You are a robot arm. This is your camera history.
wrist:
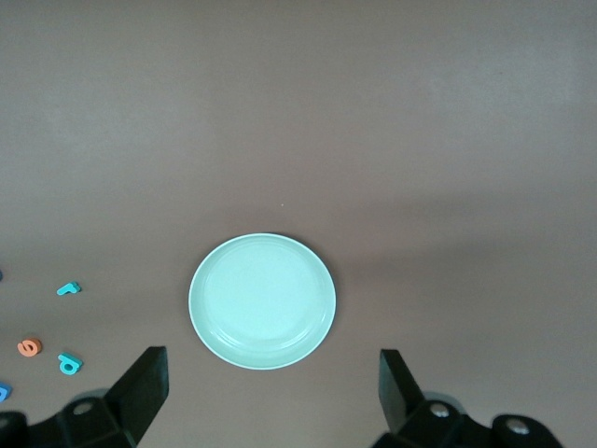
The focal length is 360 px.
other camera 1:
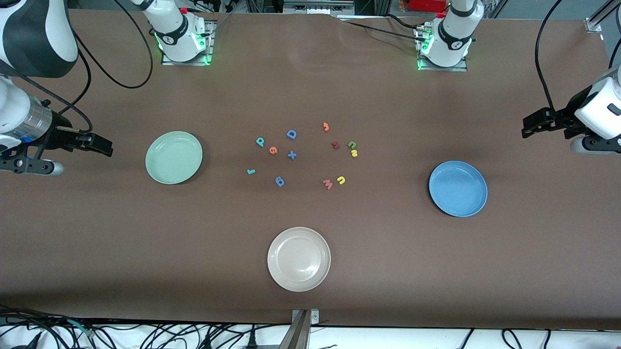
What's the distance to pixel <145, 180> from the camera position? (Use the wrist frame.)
47.2cm
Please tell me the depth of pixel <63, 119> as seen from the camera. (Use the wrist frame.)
45.2cm
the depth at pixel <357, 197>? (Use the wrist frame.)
48.6cm
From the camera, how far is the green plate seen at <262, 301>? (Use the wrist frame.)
50.8cm
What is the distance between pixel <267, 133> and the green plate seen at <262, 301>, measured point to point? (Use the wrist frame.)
23.0cm
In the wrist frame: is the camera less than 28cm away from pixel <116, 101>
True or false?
False
